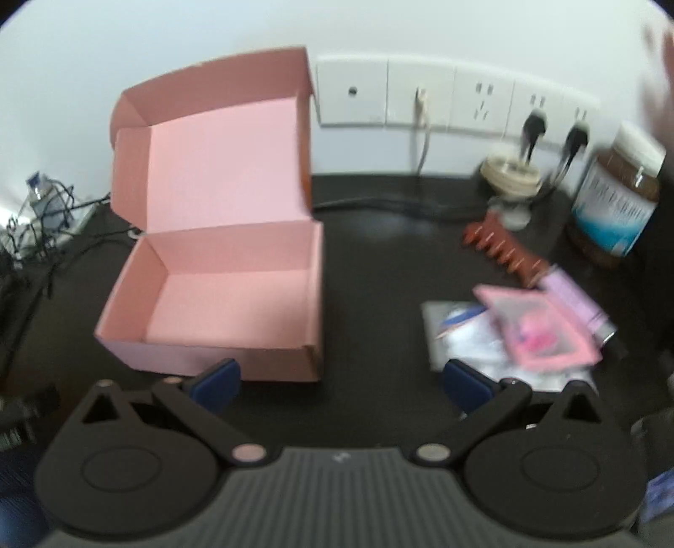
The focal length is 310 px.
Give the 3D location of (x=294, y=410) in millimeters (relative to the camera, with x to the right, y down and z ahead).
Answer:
(-33, 89, 212)

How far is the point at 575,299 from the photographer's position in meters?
0.251

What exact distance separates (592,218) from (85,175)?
78.0 cm

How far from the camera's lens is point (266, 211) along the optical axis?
24.9cm

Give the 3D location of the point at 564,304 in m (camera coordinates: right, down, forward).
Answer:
(0.224, 0.017, 0.252)

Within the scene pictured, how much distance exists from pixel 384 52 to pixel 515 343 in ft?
1.138

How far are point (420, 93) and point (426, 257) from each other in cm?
21.0

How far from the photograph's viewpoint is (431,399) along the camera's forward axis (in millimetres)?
213

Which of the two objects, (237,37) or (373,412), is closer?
(373,412)

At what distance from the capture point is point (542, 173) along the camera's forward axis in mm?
397

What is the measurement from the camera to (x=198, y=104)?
0.225 meters

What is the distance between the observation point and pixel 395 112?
353 millimetres

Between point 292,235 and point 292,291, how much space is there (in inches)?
2.00

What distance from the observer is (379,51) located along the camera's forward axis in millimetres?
296

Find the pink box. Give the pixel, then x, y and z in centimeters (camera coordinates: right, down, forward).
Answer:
[219,295], at (-11.3, 0.8, 28.0)

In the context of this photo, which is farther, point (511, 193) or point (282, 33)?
point (511, 193)

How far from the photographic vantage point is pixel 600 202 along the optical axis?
0.818ft
